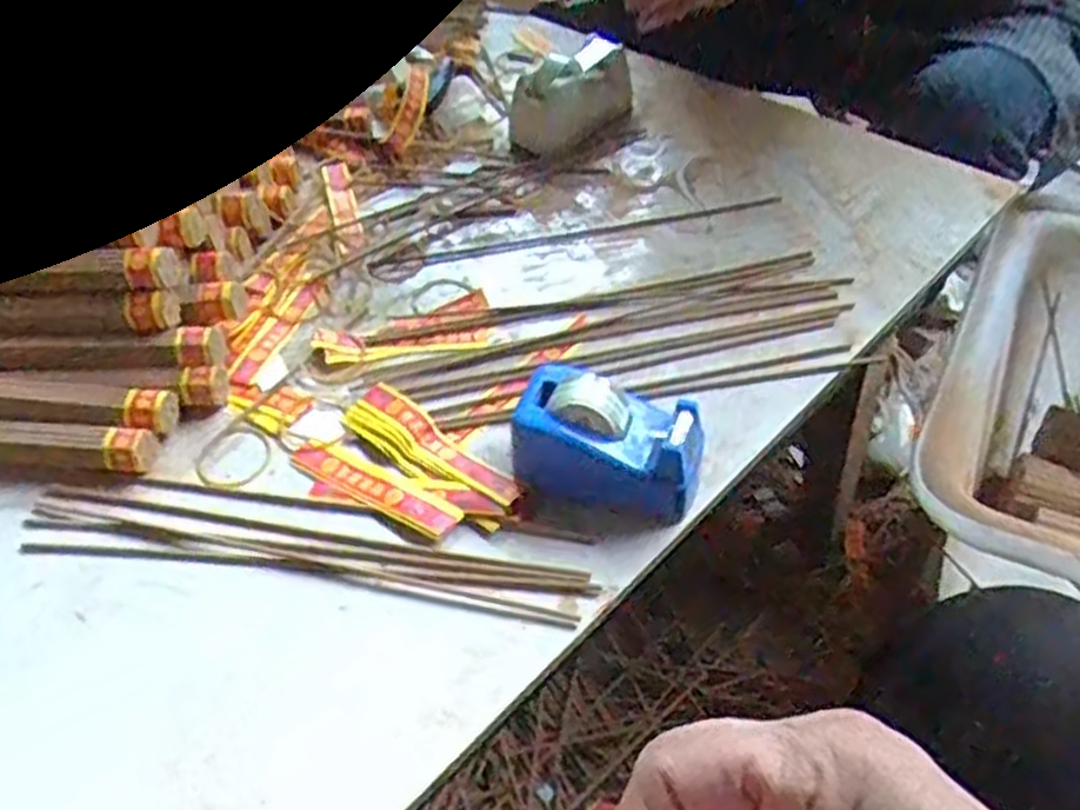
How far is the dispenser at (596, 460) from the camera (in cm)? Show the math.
Edge pixels: (510, 417), (702, 463)
Actual size ≈ 10.6 cm
Size in the image = √((702 − 510)² + (463 − 417)²) = 197 px
Focal length ≈ 880 px
Distance from the camera = focal length × actual size / size in the image = 880 × 10.6 / 197 = 47.4 cm
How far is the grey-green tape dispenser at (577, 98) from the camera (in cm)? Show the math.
Edge pixels: (508, 136), (626, 59)
Actual size ≈ 12.0 cm
Size in the image = √((626 − 508)² + (136 − 59)²) = 141 px
Distance from the camera = focal length × actual size / size in the image = 880 × 12.0 / 141 = 74.9 cm
